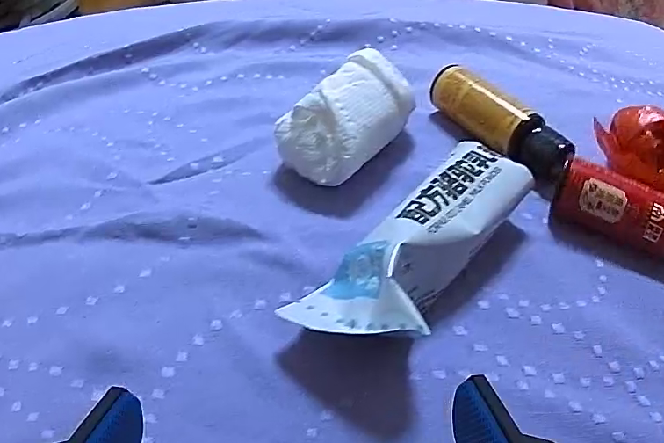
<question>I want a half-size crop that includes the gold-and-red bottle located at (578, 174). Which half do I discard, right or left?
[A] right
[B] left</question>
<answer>B</answer>
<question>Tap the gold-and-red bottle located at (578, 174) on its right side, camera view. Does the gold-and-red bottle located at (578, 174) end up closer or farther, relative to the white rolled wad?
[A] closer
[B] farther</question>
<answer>A</answer>
